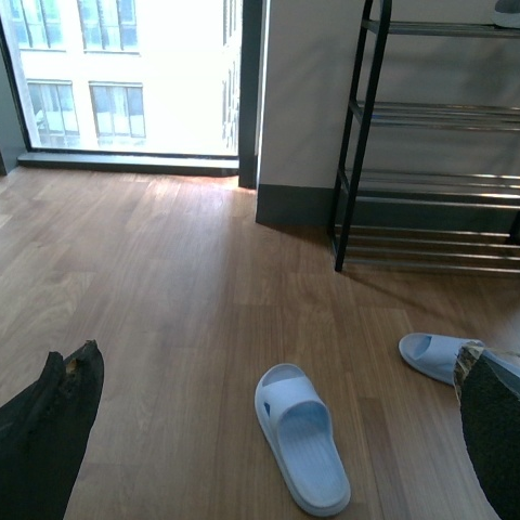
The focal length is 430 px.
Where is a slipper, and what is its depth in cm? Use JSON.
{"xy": [295, 419], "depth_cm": 64.3}
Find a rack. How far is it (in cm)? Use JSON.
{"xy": [514, 195], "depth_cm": 106.3}
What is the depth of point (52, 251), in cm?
112.3
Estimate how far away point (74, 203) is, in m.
1.38
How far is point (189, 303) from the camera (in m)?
0.92
